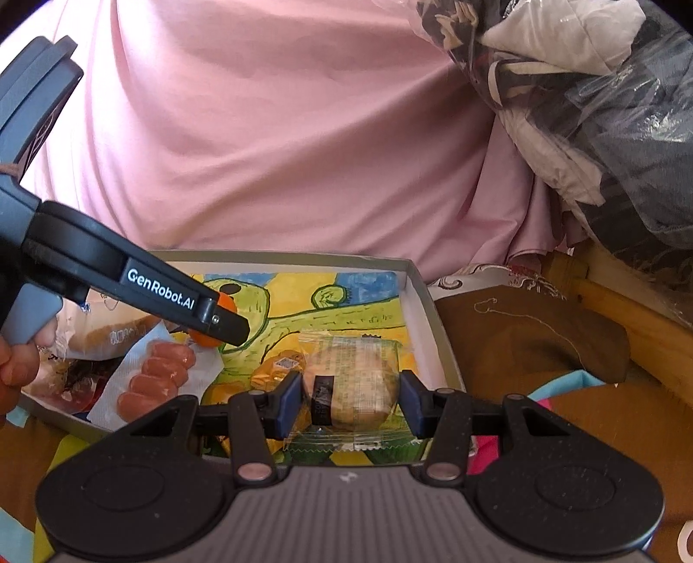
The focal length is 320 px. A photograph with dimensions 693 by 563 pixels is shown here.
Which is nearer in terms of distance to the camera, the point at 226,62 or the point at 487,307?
the point at 487,307

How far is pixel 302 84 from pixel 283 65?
3.9 cm

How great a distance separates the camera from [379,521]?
0.144 ft

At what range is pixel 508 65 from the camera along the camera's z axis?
0.172 m

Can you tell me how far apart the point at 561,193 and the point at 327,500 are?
1.040ft

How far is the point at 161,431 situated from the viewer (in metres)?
0.072

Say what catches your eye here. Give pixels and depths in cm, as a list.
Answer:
- wrapped cake (352, 386): 13.3 cm

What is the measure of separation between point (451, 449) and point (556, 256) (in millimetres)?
367

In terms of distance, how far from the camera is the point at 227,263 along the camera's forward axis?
347mm

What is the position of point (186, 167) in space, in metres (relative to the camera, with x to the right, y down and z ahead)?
(-0.192, -0.157, 0.322)

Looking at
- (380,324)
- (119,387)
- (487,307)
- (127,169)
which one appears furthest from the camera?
(127,169)

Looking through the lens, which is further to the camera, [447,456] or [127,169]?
[127,169]

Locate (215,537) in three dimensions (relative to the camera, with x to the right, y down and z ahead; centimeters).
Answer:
(-2.1, 3.7, 3.7)

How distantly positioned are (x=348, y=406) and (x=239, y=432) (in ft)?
0.206

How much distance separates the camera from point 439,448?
64mm

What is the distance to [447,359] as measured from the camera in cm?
19.0

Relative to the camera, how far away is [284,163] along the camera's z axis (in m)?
0.318

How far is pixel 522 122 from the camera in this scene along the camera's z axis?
224 millimetres
